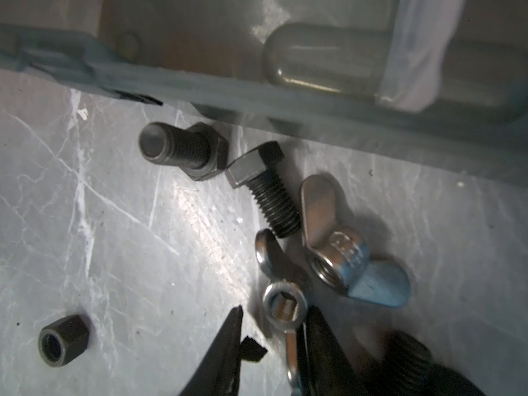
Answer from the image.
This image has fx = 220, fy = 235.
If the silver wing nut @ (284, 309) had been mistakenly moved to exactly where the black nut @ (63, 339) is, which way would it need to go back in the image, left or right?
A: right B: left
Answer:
A
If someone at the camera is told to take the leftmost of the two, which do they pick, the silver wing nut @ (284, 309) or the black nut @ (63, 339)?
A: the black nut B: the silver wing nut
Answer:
A
